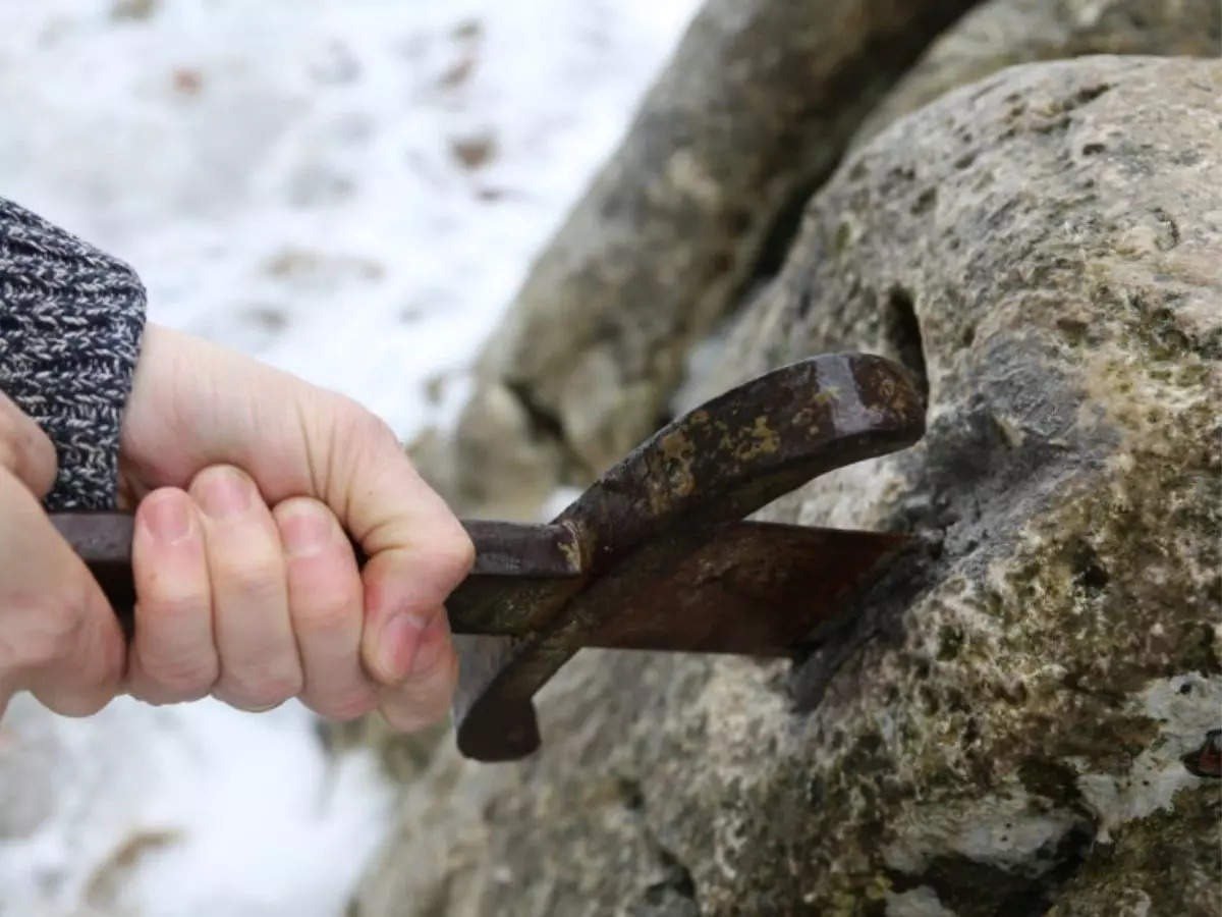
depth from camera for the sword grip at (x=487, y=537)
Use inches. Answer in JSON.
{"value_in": 20.6}

